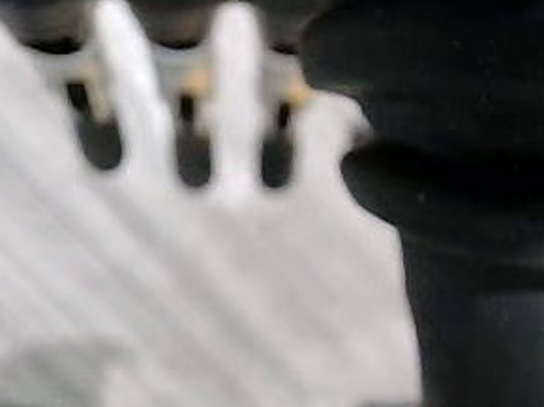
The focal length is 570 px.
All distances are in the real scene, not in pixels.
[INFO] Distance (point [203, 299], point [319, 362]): 18.2 centimetres
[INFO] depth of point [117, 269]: 60.7 centimetres
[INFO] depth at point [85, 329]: 56.6 centimetres
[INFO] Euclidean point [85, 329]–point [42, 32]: 50.4 centimetres
